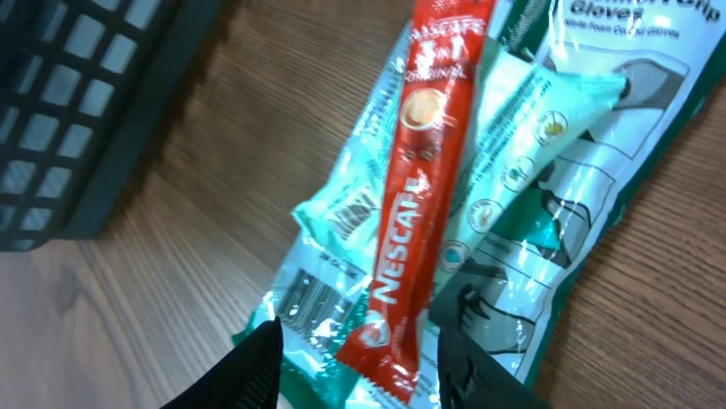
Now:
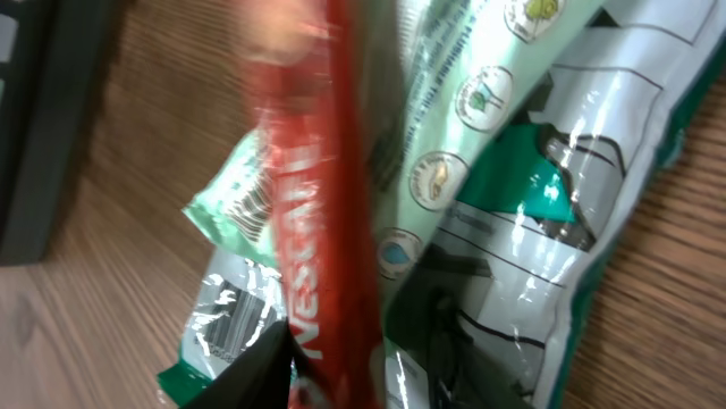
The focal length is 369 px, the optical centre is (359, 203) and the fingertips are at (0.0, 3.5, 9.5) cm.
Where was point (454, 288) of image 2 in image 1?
[479, 285]
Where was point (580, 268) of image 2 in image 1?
[560, 278]
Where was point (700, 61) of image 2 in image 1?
[636, 169]
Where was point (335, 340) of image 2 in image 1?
[408, 295]
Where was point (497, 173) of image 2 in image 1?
[515, 216]
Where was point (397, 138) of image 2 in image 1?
[461, 187]
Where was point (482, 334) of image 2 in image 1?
[496, 314]
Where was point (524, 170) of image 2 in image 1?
[533, 216]
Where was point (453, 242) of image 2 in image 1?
[481, 256]
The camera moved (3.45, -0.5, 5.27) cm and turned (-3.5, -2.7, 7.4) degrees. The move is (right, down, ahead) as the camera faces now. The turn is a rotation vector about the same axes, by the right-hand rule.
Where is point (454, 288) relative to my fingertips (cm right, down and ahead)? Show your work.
Match in image 1: (479, 285)
Lens distortion: small
With the camera's turn undone = (479, 285) rotated by (3.5, 2.7, -7.4) degrees = (505, 246)
Parallax in x = 505 - 454 = 51 px
Pixels from centre = 505 - 359 = 146 px
Depth = (focal length * move right - pixels from centre * move ahead) / parallax = (369 * 3.45 - 146 * 5.27) / 51 = (1273.05 - 769.42) / 51 = 503.63 / 51 = 9.9 cm
Right of the camera = (x - centre x) * depth / focal length = (454 - 359) * 9.9 / 369 = 2.5 cm
Down from the camera = (y - centre y) * depth / focal length = (288 - 203) * 9.9 / 369 = 2.3 cm
From the fingertips = (right, down, depth) - fingertips = (2.5, 2.3, 9.9) - (0.0, 3.5, 9.5) = (2.5, -1.2, 0.4) cm
Between the fingers? maybe
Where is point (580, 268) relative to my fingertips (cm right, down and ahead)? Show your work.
Match in image 1: (560, 278)
Lens distortion: small
With the camera's turn undone = (560, 278) rotated by (3.5, 2.7, -7.4) degrees = (588, 229)
Parallax in y = 229 - 268 = -39 px
Pixels from centre = 229 - 203 = 26 px
Depth = (focal length * move down - pixels from centre * move ahead) / parallax = (369 * (-0.5) - 26 * 5.27) / (-39) = (-184.5 - 137.02) / (-39) = -321.52 / (-39) = 8.2 cm
Right of the camera = (x - centre x) * depth / focal length = (580 - 359) * 8.2 / 369 = 4.9 cm
Down from the camera = (y - centre y) * depth / focal length = (268 - 203) * 8.2 / 369 = 1.4 cm
From the fingertips = (right, down, depth) - fingertips = (4.9, 1.4, 8.2) - (0.0, 3.5, 9.5) = (4.9, -2.1, -1.3) cm
Between the fingers? no
